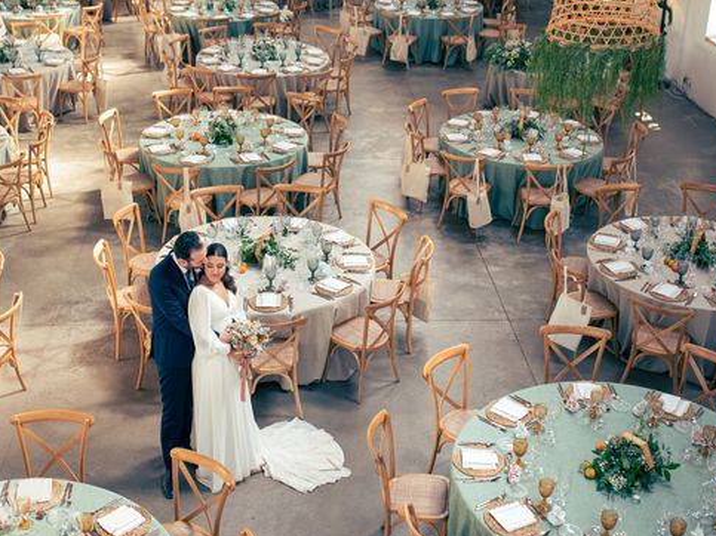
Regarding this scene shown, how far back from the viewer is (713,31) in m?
15.3

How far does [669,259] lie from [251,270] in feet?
12.2

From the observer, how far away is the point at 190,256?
6.52m

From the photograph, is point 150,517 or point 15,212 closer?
point 150,517

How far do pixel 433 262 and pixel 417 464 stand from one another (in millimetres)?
3399

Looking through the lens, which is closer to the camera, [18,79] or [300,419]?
[300,419]

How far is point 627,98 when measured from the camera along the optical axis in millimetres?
7537

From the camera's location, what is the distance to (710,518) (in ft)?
19.1

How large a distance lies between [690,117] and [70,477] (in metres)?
11.3

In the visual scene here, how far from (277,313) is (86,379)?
1856 mm

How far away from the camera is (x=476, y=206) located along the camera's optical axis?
1076 centimetres

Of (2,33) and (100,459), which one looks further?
(100,459)

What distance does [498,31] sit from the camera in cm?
1738

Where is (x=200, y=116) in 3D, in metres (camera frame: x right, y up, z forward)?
(-1.89, 1.83, 11.67)

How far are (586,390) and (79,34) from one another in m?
10.9

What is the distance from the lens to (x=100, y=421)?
25.9 ft

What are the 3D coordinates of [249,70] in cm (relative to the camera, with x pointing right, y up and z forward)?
(-153, 279, 1367)

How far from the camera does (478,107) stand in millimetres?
15296

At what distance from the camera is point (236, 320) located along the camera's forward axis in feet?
22.0

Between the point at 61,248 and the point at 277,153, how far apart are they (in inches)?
102

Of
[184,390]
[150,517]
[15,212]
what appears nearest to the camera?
[150,517]

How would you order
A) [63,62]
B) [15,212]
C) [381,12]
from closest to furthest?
[15,212] → [63,62] → [381,12]

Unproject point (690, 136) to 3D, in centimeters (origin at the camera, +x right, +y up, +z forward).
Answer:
(484, 192, 1435)
